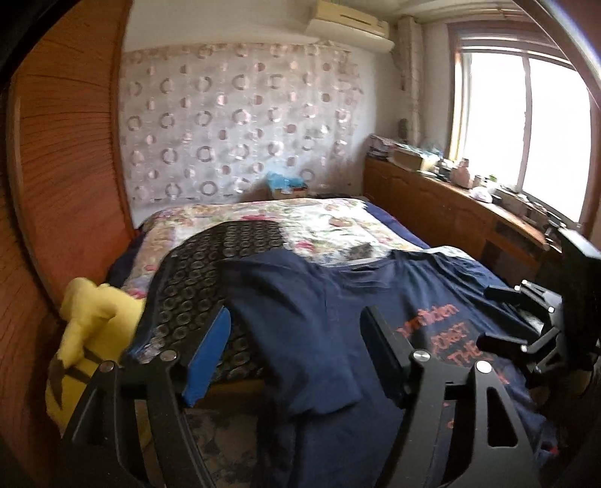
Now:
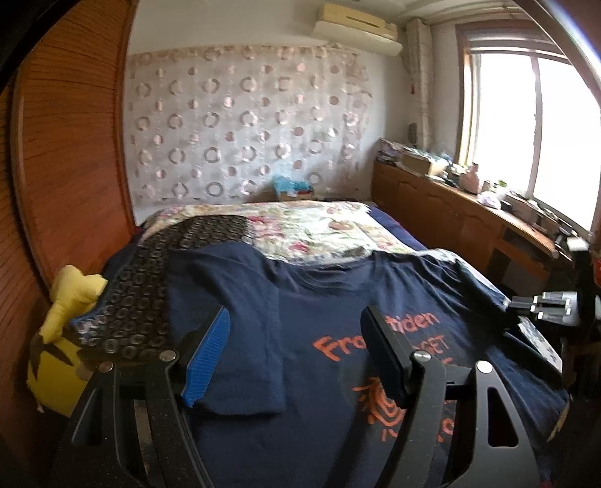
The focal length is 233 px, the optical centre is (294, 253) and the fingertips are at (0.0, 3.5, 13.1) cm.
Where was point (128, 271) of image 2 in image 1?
[173, 285]
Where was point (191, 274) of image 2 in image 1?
[250, 284]
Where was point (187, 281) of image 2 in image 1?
[249, 292]
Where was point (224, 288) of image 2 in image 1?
[287, 294]
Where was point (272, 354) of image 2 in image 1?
[339, 352]
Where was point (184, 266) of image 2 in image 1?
[241, 277]
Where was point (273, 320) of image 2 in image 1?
[332, 321]
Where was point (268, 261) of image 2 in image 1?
[310, 265]
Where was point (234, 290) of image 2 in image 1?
[296, 296]
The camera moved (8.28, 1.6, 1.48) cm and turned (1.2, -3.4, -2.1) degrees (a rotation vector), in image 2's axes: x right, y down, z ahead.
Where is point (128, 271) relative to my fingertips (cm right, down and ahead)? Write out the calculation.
Same point in image 1: (173, 285)
Lens distortion: too large to triangulate
Estimated depth ~ 24.9 cm
Right of the camera ~ -21.8 cm
Down from the camera ~ 2.4 cm
Offset = (right, down, depth) - fingertips = (-21.8, 2.4, 24.9) - (0.0, 3.5, 13.1) = (-21.8, -1.1, 11.8) cm
Between the fingers? no
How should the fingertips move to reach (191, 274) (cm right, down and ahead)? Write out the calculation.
Same point in image 1: (250, 284)
Lens distortion: too large to triangulate
Estimated depth ~ 24.6 cm
Right of the camera ~ -11.8 cm
Down from the camera ~ 2.4 cm
Offset = (right, down, depth) - fingertips = (-11.8, 2.4, 24.6) - (0.0, 3.5, 13.1) = (-11.8, -1.1, 11.5) cm
Between the fingers? no
